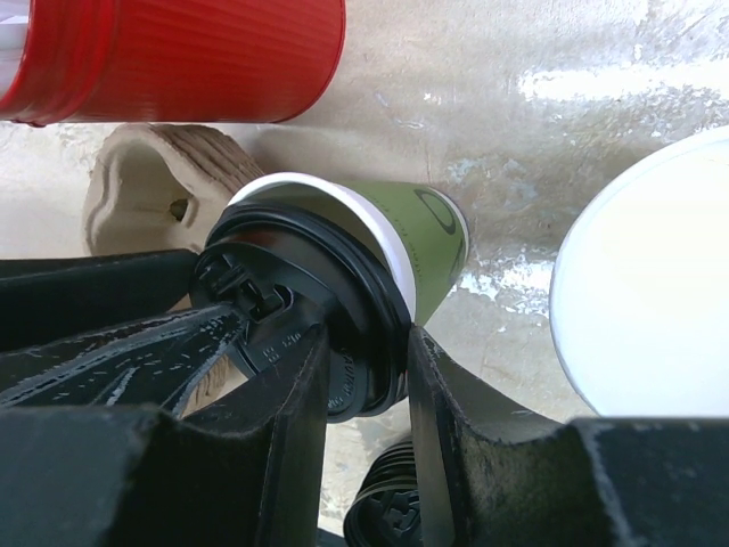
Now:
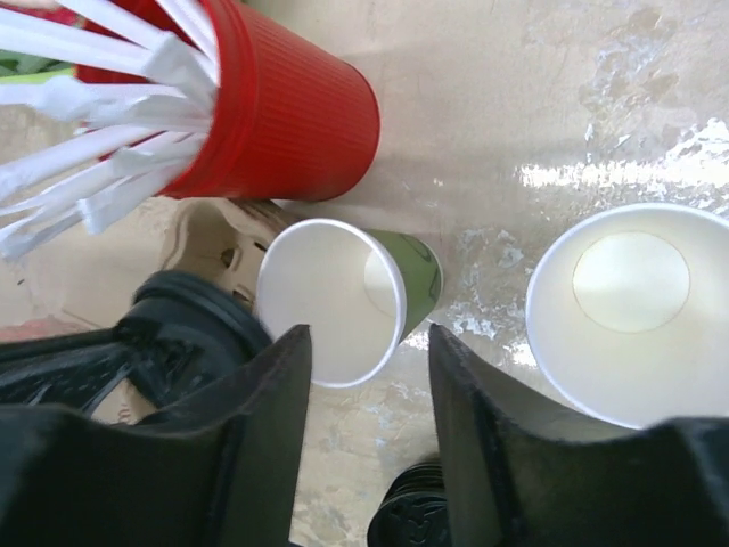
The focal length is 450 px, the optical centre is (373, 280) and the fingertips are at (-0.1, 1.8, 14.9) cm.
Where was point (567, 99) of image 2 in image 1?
out of view
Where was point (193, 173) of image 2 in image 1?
[21, 93]
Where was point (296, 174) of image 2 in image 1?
[227, 86]
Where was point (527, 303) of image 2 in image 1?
[559, 269]
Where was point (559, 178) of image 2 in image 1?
[593, 83]
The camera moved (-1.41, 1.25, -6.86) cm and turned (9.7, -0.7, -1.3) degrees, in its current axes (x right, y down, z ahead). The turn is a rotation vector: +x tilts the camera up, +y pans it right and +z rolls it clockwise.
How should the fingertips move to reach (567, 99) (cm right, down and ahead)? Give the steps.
In image 1: out of view, so can't triangulate
Depth by eye ≈ 26.6 cm
Right of the camera ≈ 11.6 cm
Down from the camera ≈ -10.8 cm
From the fingertips = (right, down, depth) − fingertips = (11.6, -10.8, 26.6) − (-0.1, 1.8, 14.9) = (11.7, -12.6, 11.7) cm
Would the fingertips close on that exact spot? no
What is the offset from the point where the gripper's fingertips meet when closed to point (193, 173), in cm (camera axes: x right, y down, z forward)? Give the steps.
In image 1: (21, 93)
Lens distortion: small
With the camera's turn undone = (21, 93) rotated by (-9.7, 0.7, 1.3) degrees = (52, 171)
Disparity in x = 52 − 193 = -141 px
Pixels from centre = 52 − 373 = -321 px
Depth = (focal length × move right − pixels from centre × move ahead) / disparity = (450 × (-1.41) − (-321) × (-6.86)) / (-141) = (-634.5 − 2202.06) / (-141) = -2836.56 / (-141) = 20.1 cm
Right of the camera = (x − centre x) × depth / focal length = (193 − 373) × 20.1 / 450 = -8.0 cm
Down from the camera = (y − centre y) × depth / focal length = (173 − 280) × 20.1 / 450 = -4.8 cm
From the fingertips = (right, down, depth) − fingertips = (-8.0, -4.8, 20.1) − (-0.1, 1.8, 14.9) = (-7.9, -6.6, 5.2) cm
Would the fingertips close on that exact spot? no
